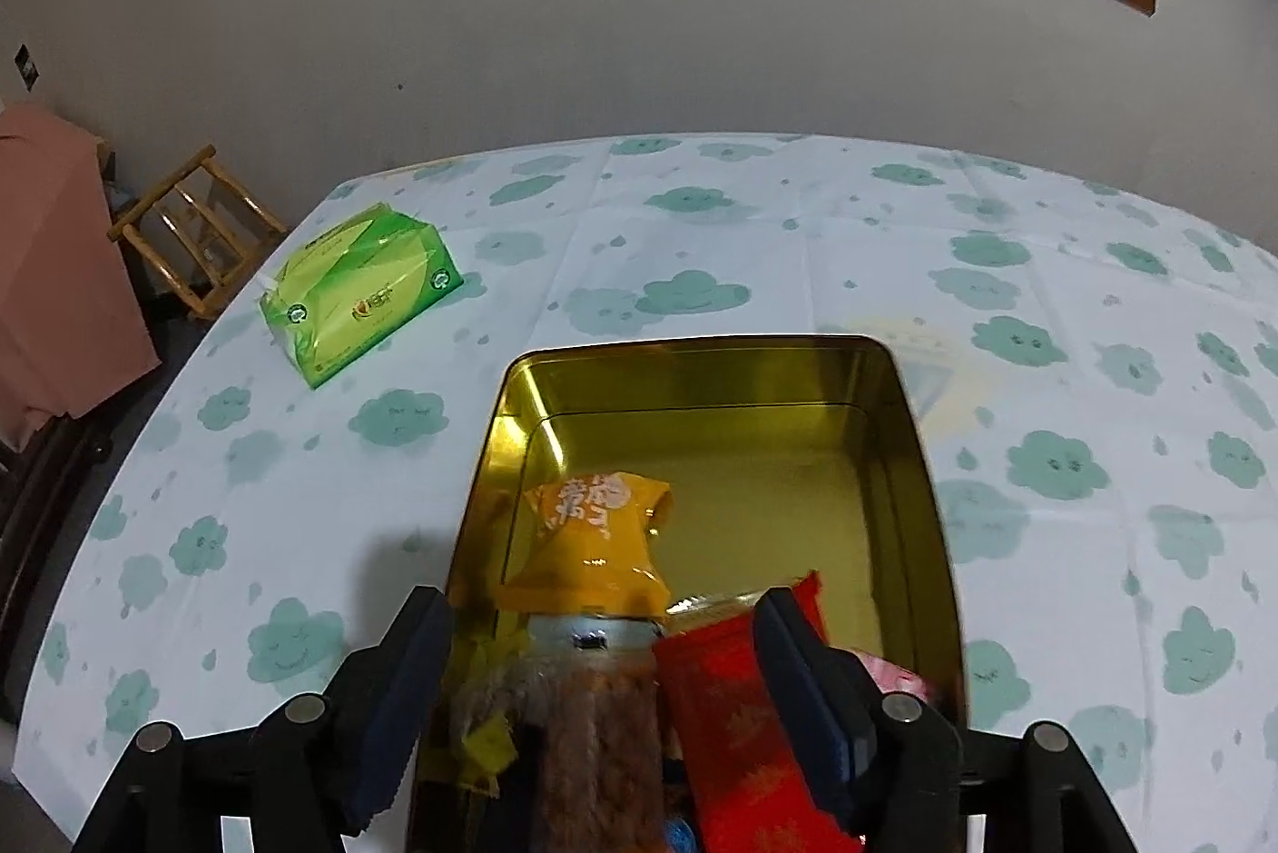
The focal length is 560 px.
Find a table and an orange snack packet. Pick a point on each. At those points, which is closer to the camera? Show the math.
Table: at (331, 471), depth ≈ 30.7 cm
Orange snack packet: at (600, 544), depth ≈ 21.6 cm
Comparison: 21.6 < 30.7
Closer: orange snack packet
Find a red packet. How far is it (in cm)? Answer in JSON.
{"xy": [754, 762], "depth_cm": 14.3}
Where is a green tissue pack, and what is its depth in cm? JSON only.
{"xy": [359, 299], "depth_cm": 34.2}
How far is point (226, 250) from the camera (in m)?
1.309
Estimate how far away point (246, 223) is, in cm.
132.6
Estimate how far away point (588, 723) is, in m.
0.168
